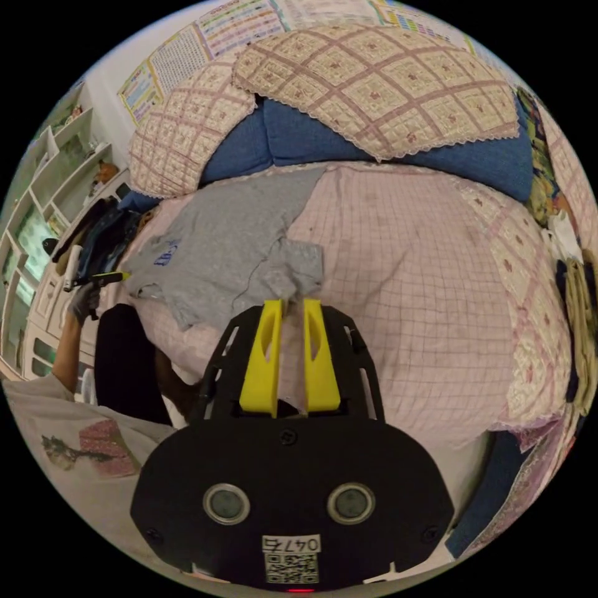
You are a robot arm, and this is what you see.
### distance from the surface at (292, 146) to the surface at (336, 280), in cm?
Approximately 68.1 cm.

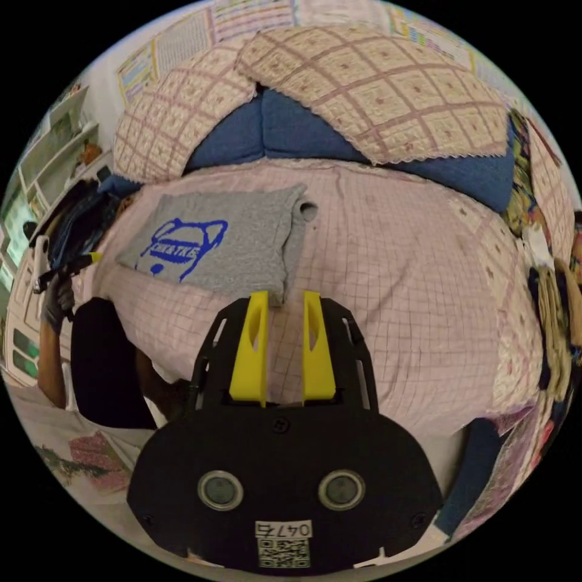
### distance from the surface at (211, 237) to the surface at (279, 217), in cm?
Approximately 18.5 cm.

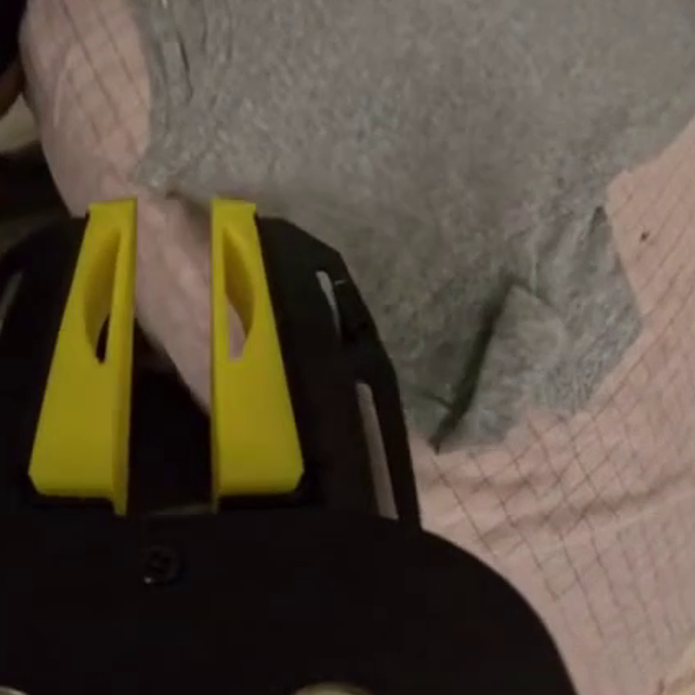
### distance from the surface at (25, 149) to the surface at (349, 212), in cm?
Approximately 87.1 cm.

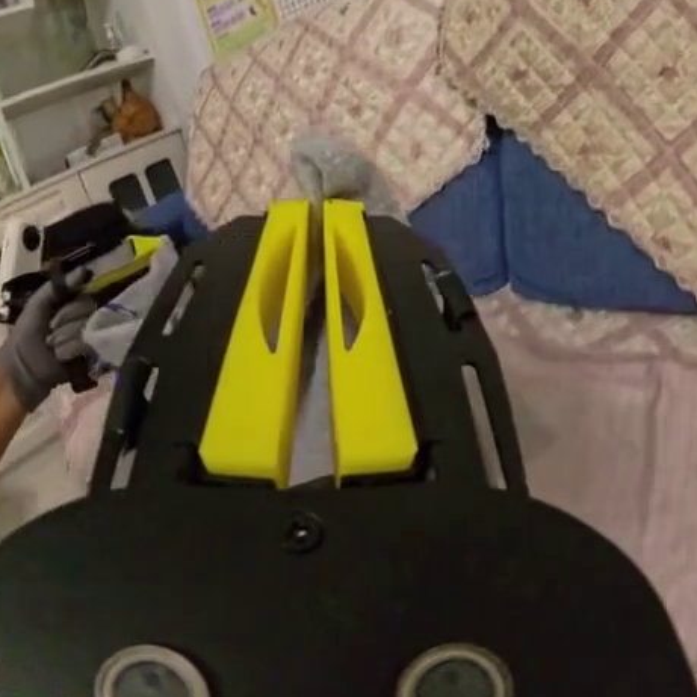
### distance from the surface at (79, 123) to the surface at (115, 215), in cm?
Approximately 160.9 cm.

